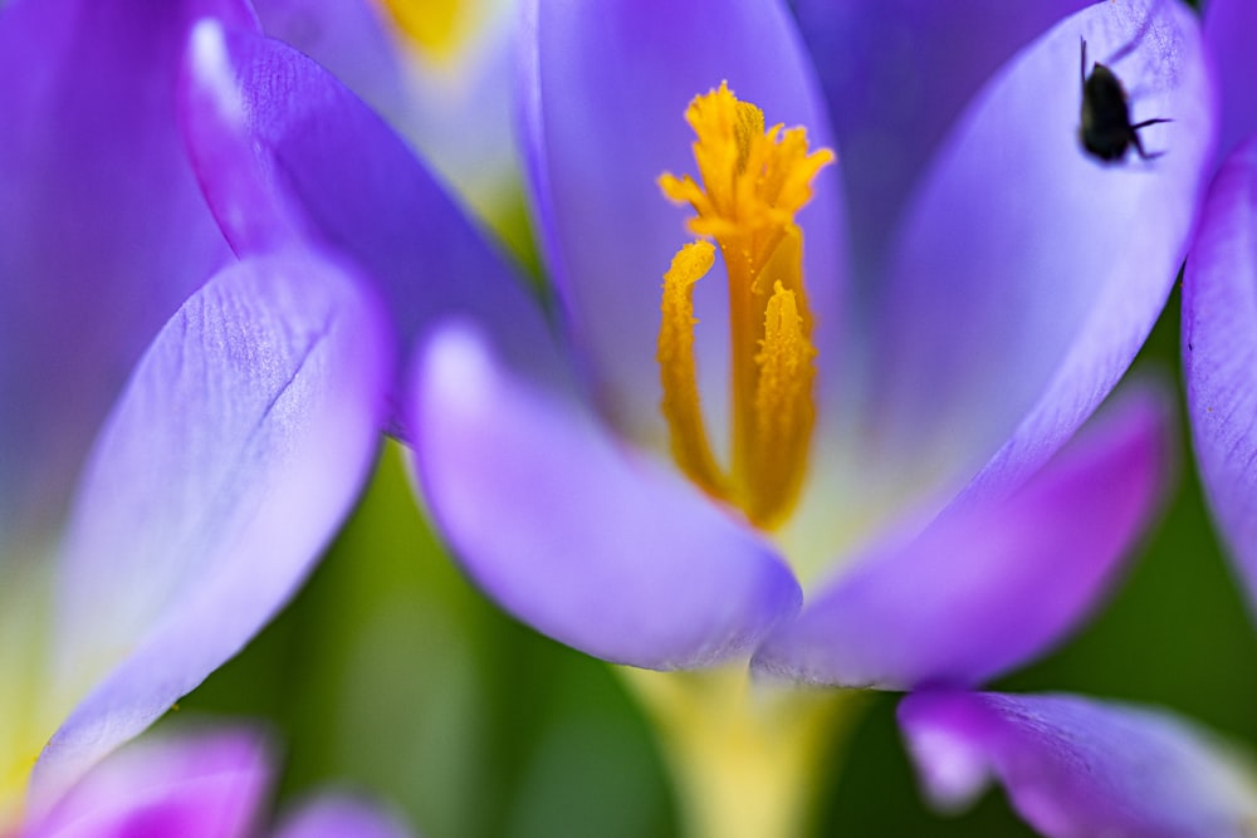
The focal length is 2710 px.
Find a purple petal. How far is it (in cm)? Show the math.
Pixel: (214, 494)
Edge pixels: (44, 795), (331, 268)
Size in pixels = sqrt((331 - 44)^2 + (795 - 268)^2) = 600 px
Actual size ≈ 2.3 cm
Depth = focal length * actual size / size in pixels = 2710 * 2.3 / 600 = 10.4 cm
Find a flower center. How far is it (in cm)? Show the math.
Pixel: (759, 305)
Edge pixels: (722, 83), (756, 524)
Size in pixels = sqrt((756 - 722)^2 + (524 - 83)^2) = 442 px
Actual size ≈ 2.0 cm
Depth = focal length * actual size / size in pixels = 2710 * 2.0 / 442 = 12.3 cm
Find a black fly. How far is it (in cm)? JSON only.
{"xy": [1108, 116], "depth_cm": 11.1}
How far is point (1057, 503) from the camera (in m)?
0.104
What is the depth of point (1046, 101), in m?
0.123
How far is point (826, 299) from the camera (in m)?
0.131
